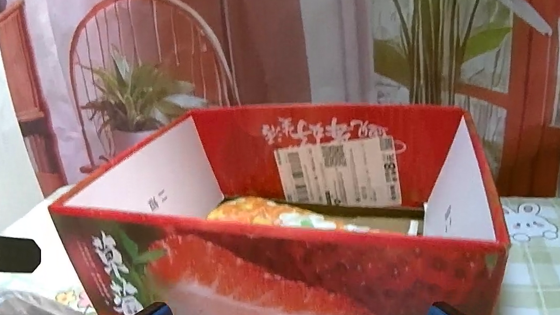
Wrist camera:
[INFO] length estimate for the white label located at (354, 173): 12.8 cm
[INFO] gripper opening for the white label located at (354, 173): 6.9 cm
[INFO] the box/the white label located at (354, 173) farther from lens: the white label
